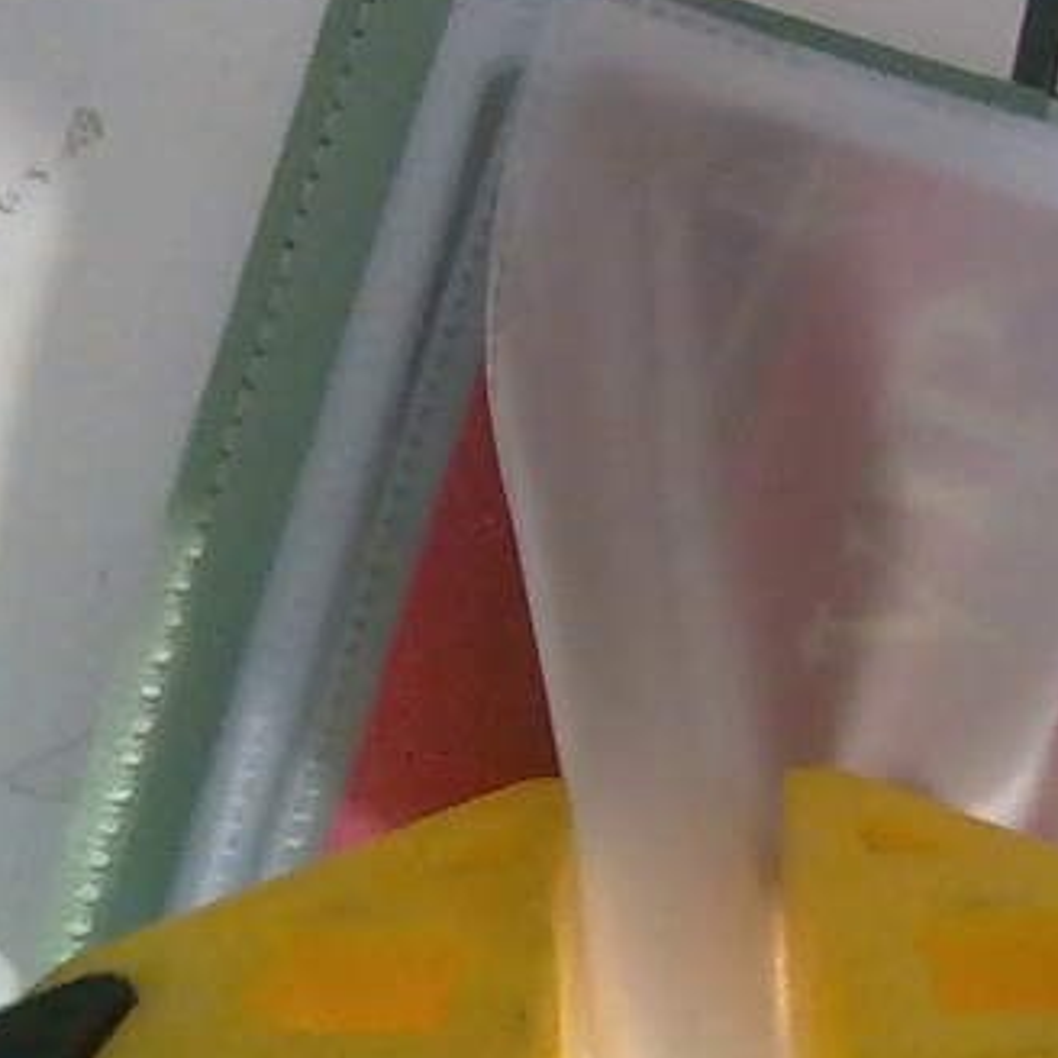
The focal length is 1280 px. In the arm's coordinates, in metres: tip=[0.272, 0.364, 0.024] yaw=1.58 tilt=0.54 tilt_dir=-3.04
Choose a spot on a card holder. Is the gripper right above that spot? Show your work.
Card holder: at (253, 466)
Where the gripper would land: (684, 836)
Gap right in the picture: about -0.037 m
Gap up in the picture: about 0.029 m
Picture right, in the arm's axes = (cos(yaw), sin(yaw)) = (cos(1.58), sin(1.58)) = (-0.009, 1.000)
Picture up, in the arm's axes = (-sin(yaw), cos(yaw)) = (-1.000, -0.009)
Move = gap right * picture right + gap up * picture up = -0.037 * (-0.009, 1.000) + 0.029 * (-1.000, -0.009) = (-0.029, -0.037) m
Target = tip + move = (0.272, 0.364) + (-0.029, -0.037) = (0.243, 0.327) m
Length of the move = sqrt((-0.029)^2 + (-0.037)^2) = 0.047 m
Lined up (within 0.02 m)? 0.047 >= 0.02, so no
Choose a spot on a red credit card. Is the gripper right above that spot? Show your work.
Red credit card: at (433, 672)
Where the gripper would land: (684, 836)
Gap right in the picture: about -0.021 m
Gap up in the picture: about 0.011 m
Picture right, in the arm's axes = (cos(yaw), sin(yaw)) = (cos(1.58), sin(1.58)) = (-0.009, 1.000)
Picture up, in the arm's axes = (-sin(yaw), cos(yaw)) = (-1.000, -0.009)
Move = gap right * picture right + gap up * picture up = -0.021 * (-0.009, 1.000) + 0.011 * (-1.000, -0.009) = (-0.011, -0.021) m
Target = tip + move = (0.272, 0.364) + (-0.011, -0.021) = (0.261, 0.343) m
Length of the move = sqrt((-0.011)^2 + (-0.021)^2) = 0.024 m
Lined up (within 0.02 m)? 0.024 >= 0.02, so no
